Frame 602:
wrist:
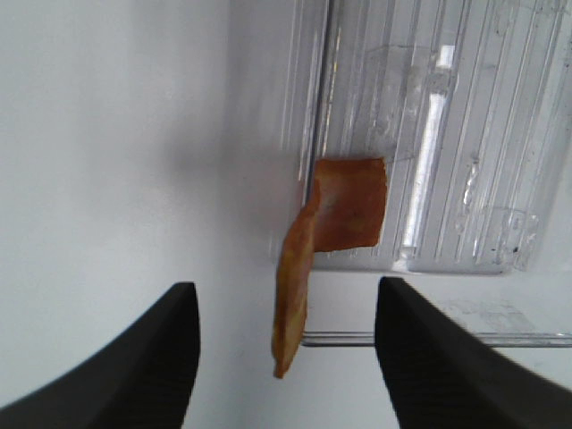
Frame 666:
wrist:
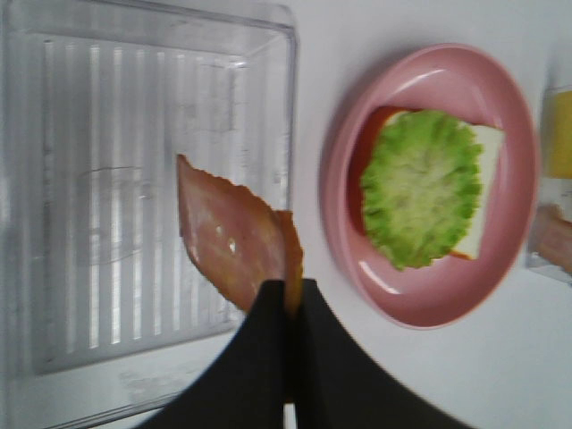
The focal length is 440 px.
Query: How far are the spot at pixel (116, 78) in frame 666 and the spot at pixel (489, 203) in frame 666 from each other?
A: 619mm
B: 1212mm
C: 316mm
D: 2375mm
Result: C
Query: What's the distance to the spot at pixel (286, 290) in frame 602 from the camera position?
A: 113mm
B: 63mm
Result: A
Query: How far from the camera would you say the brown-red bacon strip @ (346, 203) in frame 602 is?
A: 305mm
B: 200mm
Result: B
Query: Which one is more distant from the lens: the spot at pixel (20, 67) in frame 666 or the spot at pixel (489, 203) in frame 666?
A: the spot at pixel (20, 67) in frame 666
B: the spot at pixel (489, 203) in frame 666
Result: B
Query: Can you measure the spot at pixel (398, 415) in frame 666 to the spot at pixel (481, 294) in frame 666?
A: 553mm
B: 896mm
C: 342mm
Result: C
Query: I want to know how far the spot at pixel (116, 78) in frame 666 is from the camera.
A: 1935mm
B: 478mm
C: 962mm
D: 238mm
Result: D
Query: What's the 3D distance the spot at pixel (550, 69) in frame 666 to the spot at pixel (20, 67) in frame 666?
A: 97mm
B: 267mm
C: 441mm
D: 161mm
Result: C
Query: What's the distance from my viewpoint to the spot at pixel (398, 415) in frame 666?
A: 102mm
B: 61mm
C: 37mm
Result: B
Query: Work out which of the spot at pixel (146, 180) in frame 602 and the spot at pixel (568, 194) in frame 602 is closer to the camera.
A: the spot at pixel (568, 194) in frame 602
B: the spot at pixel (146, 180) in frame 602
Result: B
